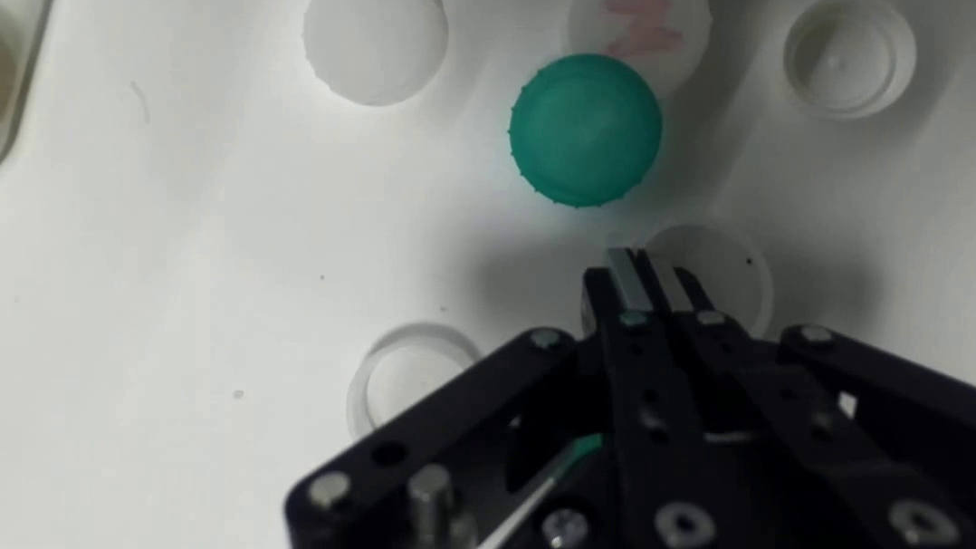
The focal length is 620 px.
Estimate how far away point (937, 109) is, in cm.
16.4
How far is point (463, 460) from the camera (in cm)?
9.5
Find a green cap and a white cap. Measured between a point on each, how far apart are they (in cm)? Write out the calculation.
Green cap: at (587, 110), depth ~ 15.7 cm
White cap: at (639, 11), depth ~ 16.4 cm
Offset in the image plane ~ 3.1 cm
Depth offset = 16.4 - 15.7 = 0.7 cm
Total distance = sqrt(offset in the image plane**2 + depth offset**2) = sqrt(3.1**2 + 0.7**2) = 3.2 cm
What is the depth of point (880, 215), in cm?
16.6
